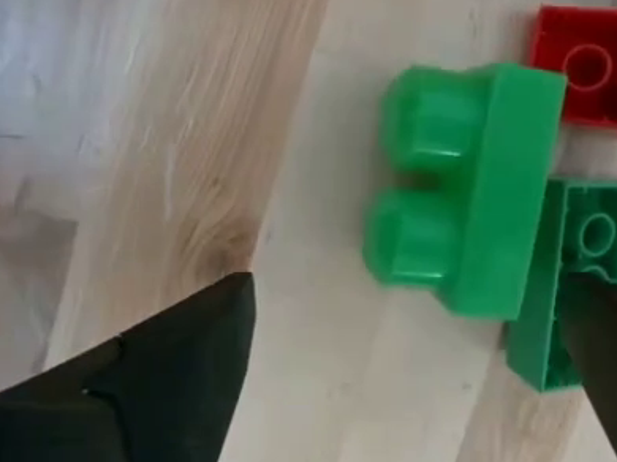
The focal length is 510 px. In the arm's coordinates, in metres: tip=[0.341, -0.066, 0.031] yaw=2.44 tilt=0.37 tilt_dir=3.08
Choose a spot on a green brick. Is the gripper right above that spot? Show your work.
Green brick: pixel (469, 189)
Spot straight below the gripper: (379, 269)
Gap right in the image ~ 0.019 m
Gap up in the image ~ 0.021 m
Image right, in the arm's axes = (cos(yaw), sin(yaw)) = (cos(2.44), sin(2.44)) = (-0.764, 0.645)
Image up, in the arm's axes = (-sin(yaw), cos(yaw)) = (-0.645, -0.764)
Move = gap right * image right + gap up * image up = 0.019 * (-0.764, 0.645) + 0.021 * (-0.645, -0.764) = (-0.028, -0.004) m
Target = tip + move = (0.341, -0.066) + (-0.028, -0.004) = (0.313, -0.070) m
Length of the move = sqrt((-0.028)**2 + (-0.004)**2) = 0.028 m
Lined up (within 0.02 m)? 0.028 >= 0.02, so no
